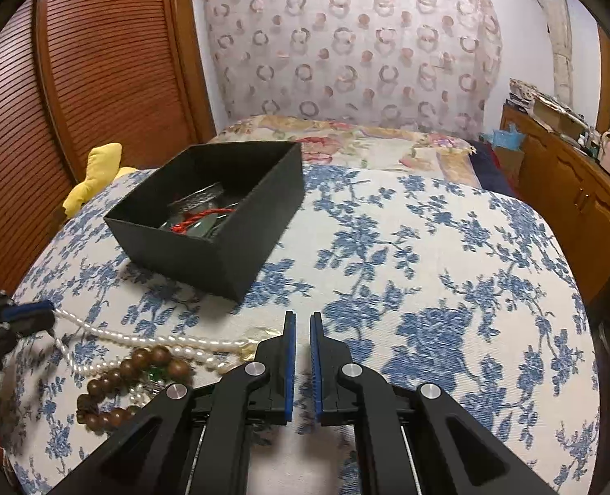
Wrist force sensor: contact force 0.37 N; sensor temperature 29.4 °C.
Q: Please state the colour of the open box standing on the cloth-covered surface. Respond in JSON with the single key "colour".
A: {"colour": "black"}
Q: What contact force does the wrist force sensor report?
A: 0.37 N
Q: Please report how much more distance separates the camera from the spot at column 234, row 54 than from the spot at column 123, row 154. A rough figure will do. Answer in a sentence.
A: From the camera, the spot at column 234, row 54 is more distant than the spot at column 123, row 154 by 0.81 m.
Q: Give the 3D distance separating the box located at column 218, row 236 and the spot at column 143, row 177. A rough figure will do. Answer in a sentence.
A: The distance from the box located at column 218, row 236 to the spot at column 143, row 177 is 0.33 m.
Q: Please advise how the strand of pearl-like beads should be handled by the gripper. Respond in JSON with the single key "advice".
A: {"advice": "Grasp the strand gently, lift it slowly, and avoid pulling on it if it catches on the neighbouring beads."}
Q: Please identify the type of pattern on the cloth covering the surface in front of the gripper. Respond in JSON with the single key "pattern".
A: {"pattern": "floral"}
